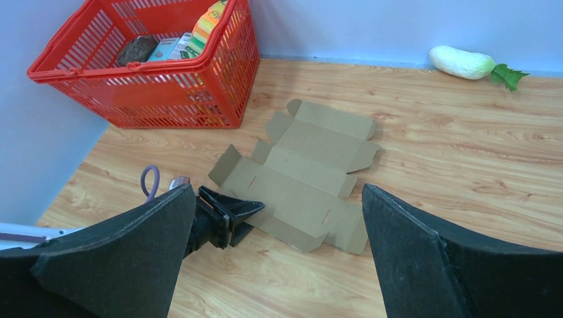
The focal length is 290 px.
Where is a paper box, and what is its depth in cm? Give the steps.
Pixel: (306, 179)
Edge pixels: (216, 164), (355, 182)
Size in the image = sqrt((355 - 216)^2 + (182 - 164)^2) = 140 px
Physical size: about 29.9 cm
Distance from the camera = focal length * physical size / size in the image = 290 * 29.9 / 140 = 61.9 cm
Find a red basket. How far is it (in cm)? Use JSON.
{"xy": [133, 66], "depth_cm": 51.6}
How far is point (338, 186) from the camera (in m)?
0.56
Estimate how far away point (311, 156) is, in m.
0.61
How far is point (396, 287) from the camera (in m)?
0.11
